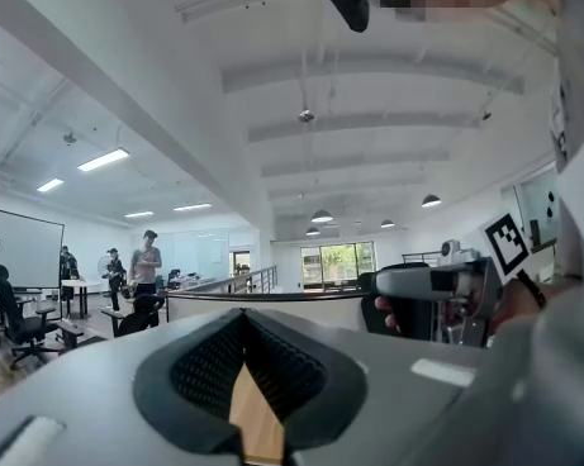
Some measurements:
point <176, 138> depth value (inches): 48.3
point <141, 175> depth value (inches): 165.4
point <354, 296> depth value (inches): 46.5
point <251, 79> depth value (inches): 88.6
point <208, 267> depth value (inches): 236.3
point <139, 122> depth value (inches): 35.7
